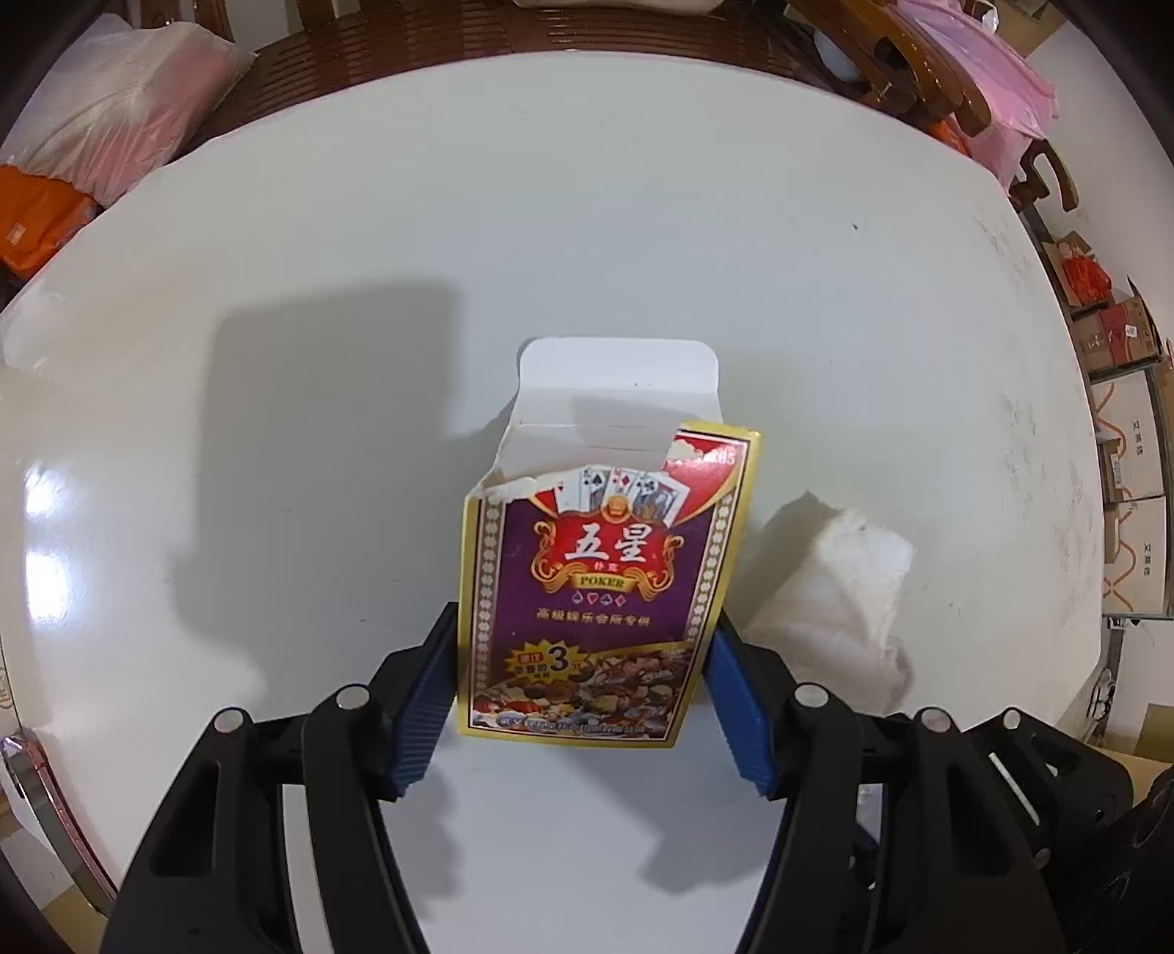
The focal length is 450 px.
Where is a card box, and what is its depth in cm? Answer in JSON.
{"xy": [599, 588], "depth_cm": 9.2}
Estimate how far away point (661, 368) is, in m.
0.126
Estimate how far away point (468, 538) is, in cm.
8.7
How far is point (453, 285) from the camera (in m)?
0.125
